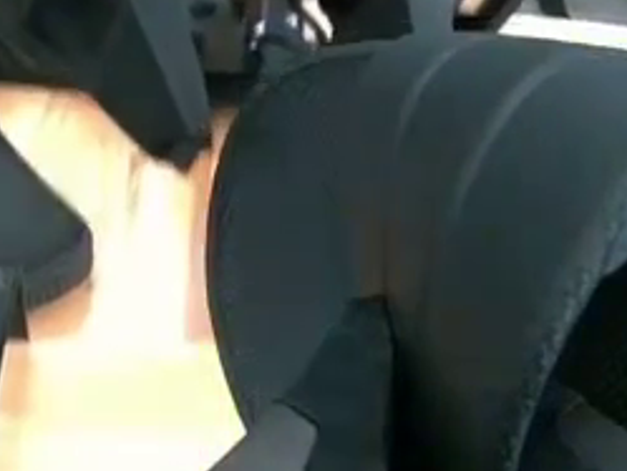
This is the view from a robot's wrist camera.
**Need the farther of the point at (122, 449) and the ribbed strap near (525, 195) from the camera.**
the point at (122, 449)

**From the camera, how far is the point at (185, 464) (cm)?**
38.7 centimetres

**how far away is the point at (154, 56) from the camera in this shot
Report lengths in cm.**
15.6 centimetres

